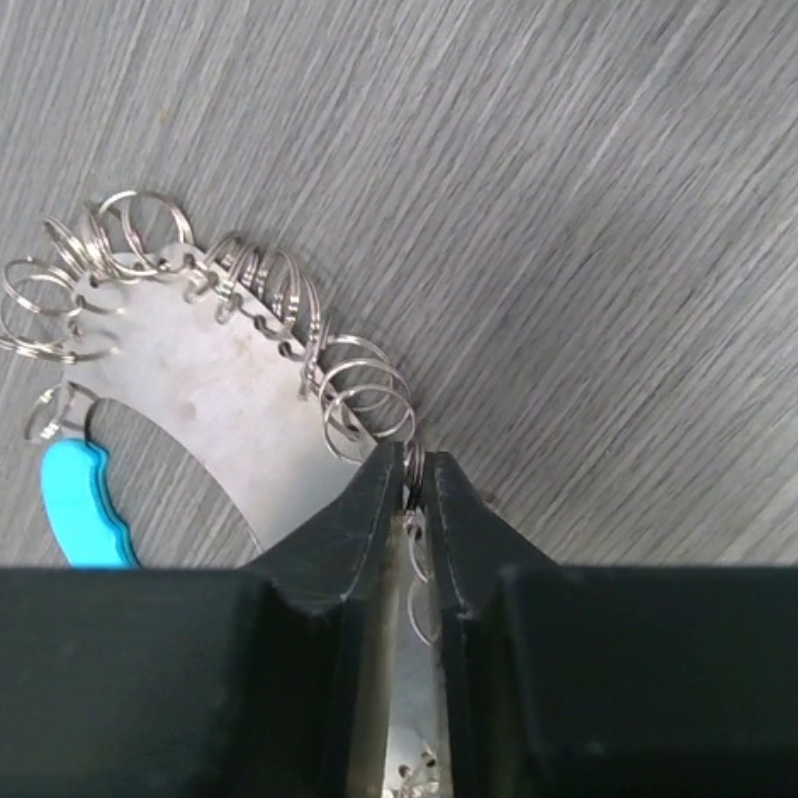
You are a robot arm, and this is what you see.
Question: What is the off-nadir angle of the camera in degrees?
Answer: roughly 28 deg

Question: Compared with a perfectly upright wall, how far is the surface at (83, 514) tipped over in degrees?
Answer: roughly 87 deg

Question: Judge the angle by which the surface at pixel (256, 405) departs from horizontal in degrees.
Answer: roughly 3 deg

